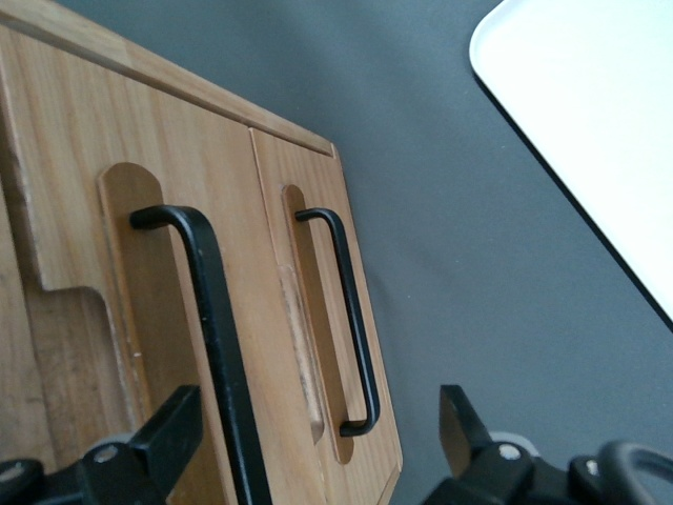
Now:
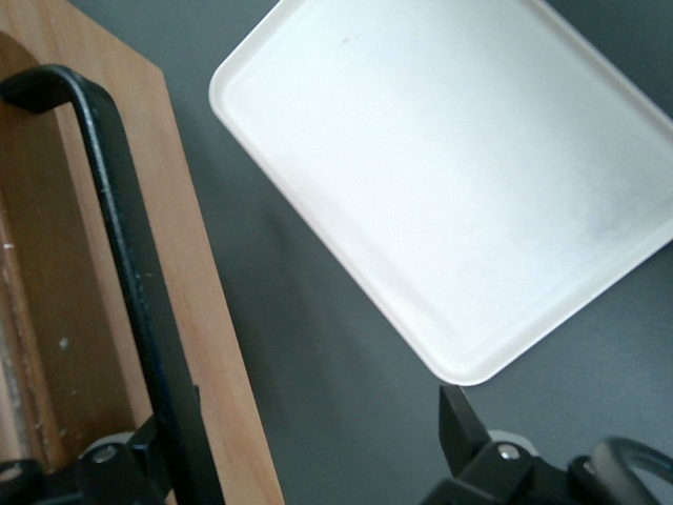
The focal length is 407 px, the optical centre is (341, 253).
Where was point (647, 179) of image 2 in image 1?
out of view
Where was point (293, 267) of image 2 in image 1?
[549, 243]
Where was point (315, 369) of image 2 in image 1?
[559, 353]
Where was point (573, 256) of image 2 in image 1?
out of view
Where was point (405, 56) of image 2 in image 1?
out of view
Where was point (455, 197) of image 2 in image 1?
out of view
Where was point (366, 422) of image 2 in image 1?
[614, 415]
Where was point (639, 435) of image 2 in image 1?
out of view
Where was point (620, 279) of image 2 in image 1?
out of view
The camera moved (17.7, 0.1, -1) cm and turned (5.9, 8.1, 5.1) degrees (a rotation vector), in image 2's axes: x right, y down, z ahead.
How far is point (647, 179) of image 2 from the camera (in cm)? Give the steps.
Match in image 1: out of view, so can't triangulate
Estimated depth ≈ 31.3 cm
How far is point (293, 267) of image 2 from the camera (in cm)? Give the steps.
Match in image 1: (549, 243)
Lens distortion: small
Without the rotation = (549, 243) rotated by (-5.9, -8.1, -5.1) degrees = (481, 269)
Shift in x = 481 − 293 = 188 px
Pixels from centre = 481 − 341 = 140 px
Depth = (focal length × move right − pixels from centre × move ahead) ÷ shift = (407 × 17.7 − 140 × (-1)) ÷ 188 = (7203.9 − (-140)) ÷ 188 = 7343.9 ÷ 188 = 39.1 cm
